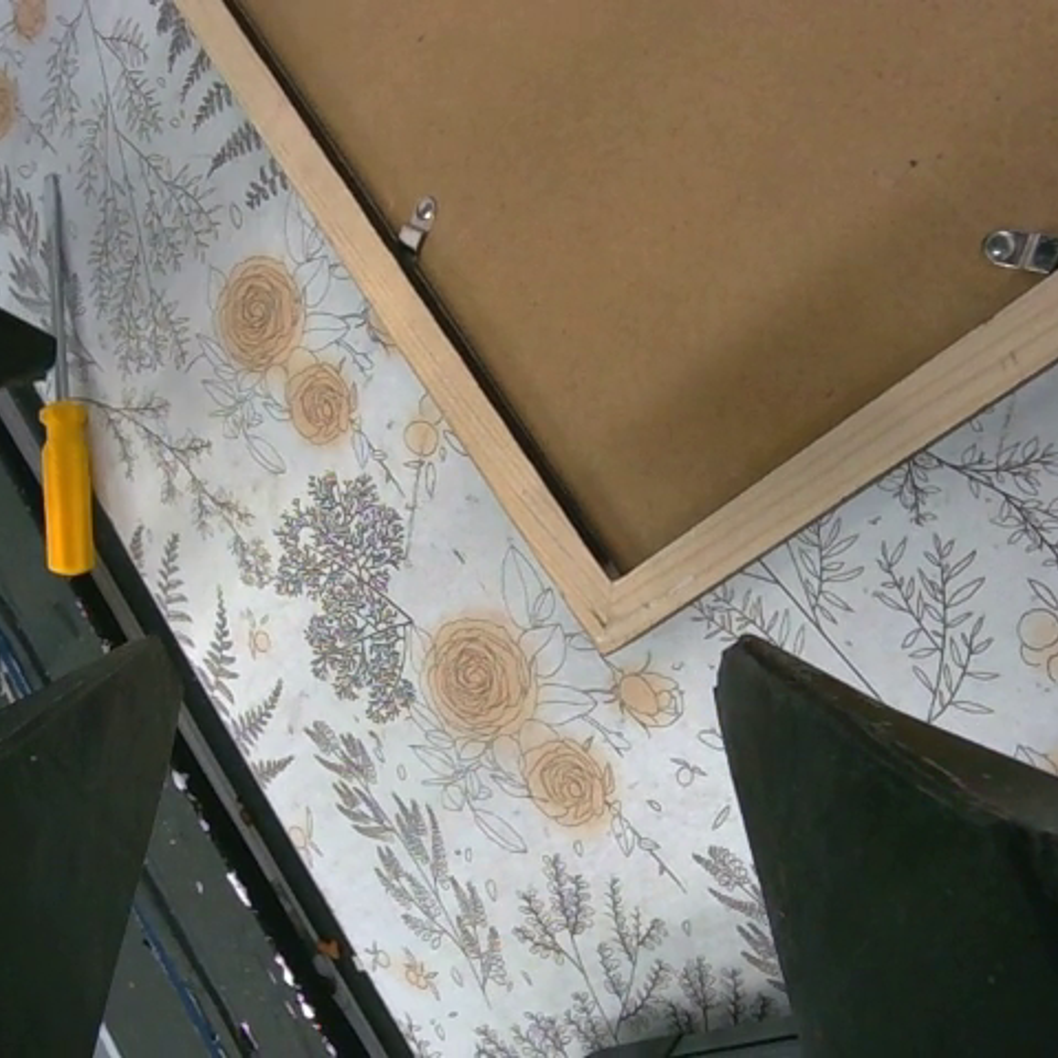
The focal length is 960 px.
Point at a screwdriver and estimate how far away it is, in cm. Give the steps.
Location: (67, 450)
Endpoints: (56, 174), (70, 575)
Size in the image = sqrt((70 - 56)^2 + (575 - 174)^2) = 401 px
Actual size ≈ 16.2 cm
Depth = focal length * actual size / size in the image = 960 * 16.2 / 401 = 38.8 cm
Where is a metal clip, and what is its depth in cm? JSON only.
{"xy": [1028, 252], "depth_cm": 20.1}
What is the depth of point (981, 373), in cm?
20.1
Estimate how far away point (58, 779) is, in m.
0.105
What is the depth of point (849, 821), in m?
0.099
